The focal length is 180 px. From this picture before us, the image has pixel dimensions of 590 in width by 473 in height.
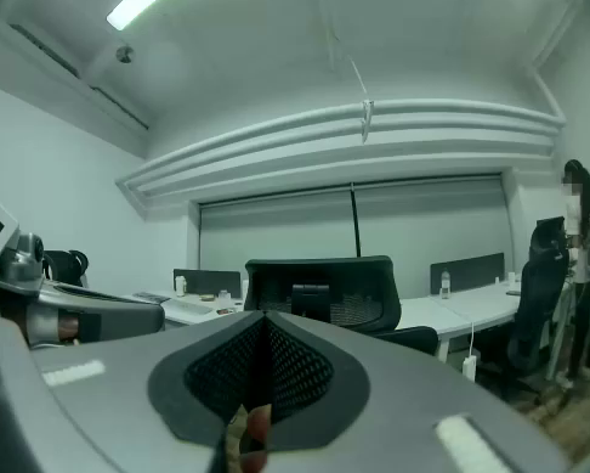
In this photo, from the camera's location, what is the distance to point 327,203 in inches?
65.54

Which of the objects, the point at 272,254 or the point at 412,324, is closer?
the point at 412,324

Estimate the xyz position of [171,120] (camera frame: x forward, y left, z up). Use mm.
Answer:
(1863, 1624, 1566)

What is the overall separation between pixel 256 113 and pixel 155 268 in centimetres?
204.6

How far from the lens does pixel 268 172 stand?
5.305 ft

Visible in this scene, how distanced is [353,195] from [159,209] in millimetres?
2154

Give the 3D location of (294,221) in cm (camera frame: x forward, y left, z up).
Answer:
(170.8, 0.4, 13.5)

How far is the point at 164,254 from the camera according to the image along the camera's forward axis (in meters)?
1.735

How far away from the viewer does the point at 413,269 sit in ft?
4.781

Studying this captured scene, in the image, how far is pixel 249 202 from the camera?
71.59 inches

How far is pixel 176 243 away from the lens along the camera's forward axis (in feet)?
5.627

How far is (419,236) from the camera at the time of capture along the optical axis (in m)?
1.471

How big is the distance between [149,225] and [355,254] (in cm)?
231.4

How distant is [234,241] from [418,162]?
1.843 m

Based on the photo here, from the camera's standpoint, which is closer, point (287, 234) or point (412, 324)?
point (412, 324)

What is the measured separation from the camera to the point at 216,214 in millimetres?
1886

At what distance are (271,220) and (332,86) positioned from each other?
1.463 meters

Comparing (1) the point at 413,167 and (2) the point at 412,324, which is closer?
(2) the point at 412,324

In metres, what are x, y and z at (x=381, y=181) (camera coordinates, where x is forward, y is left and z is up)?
(1.554, -0.783, 0.476)

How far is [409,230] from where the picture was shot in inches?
58.76

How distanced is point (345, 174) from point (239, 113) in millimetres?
1279
